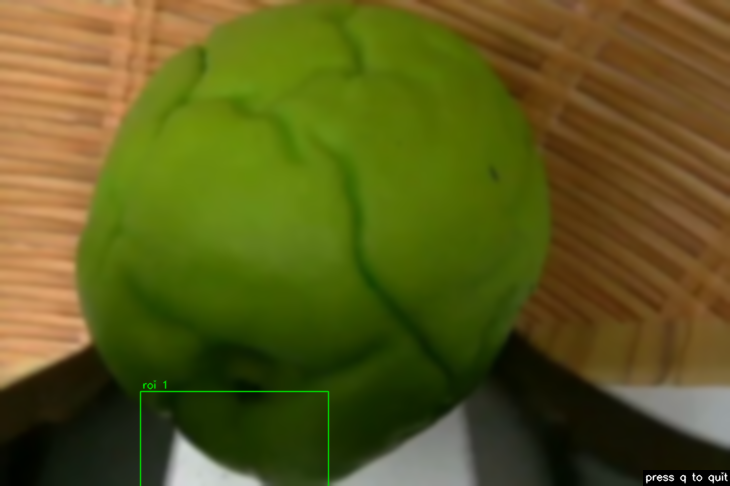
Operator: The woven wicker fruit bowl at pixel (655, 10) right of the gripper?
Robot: Yes
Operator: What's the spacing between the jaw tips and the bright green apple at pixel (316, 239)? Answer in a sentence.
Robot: The bright green apple at pixel (316, 239) lies roughly 68 millimetres from the fingertips.
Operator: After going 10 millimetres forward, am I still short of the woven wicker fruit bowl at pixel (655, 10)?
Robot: Yes
